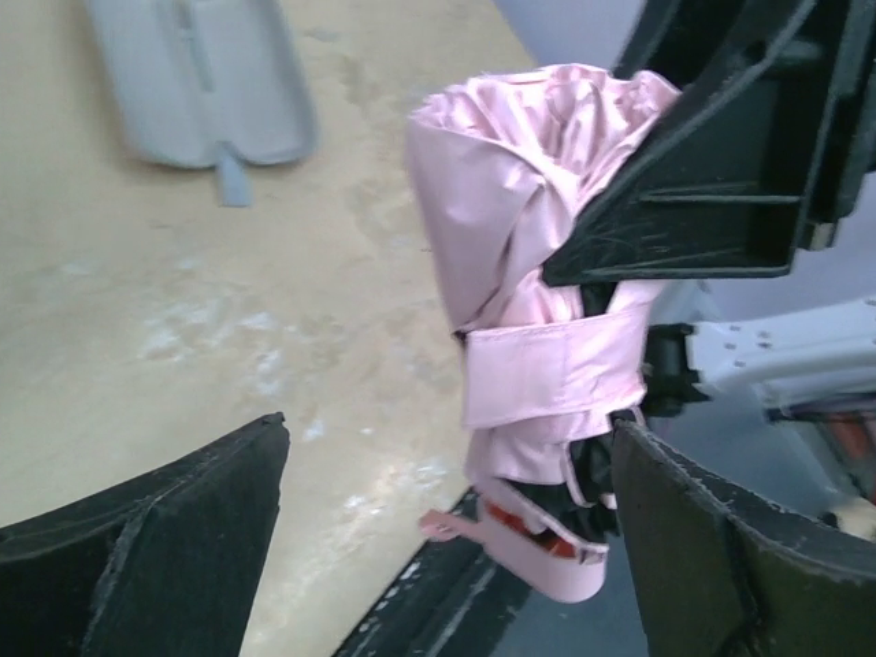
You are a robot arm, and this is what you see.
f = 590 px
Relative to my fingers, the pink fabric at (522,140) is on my right.
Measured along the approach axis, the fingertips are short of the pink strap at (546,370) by 2.3 cm.
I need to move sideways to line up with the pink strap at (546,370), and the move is 2.7 cm right.
